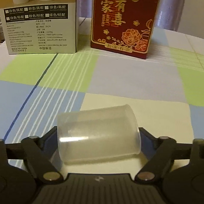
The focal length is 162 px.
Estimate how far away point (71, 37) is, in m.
0.254
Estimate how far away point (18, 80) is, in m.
0.218
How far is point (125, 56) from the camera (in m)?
0.278
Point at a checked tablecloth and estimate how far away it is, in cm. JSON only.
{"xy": [124, 82], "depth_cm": 22.9}
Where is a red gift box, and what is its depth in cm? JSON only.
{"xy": [124, 9], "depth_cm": 22.6}
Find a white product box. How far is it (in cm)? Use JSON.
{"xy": [37, 6], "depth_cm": 20.9}
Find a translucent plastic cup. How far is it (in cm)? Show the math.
Position in the image: (98, 136)
Opposite edges: (58, 140), (139, 130)
Size in pixels = √((139 − 58)² + (140 − 130)²) = 82 px
Actual size ≈ 6.8 cm
Depth = focal length × actual size / size in pixels = 162 × 6.8 / 82 = 13.4 cm
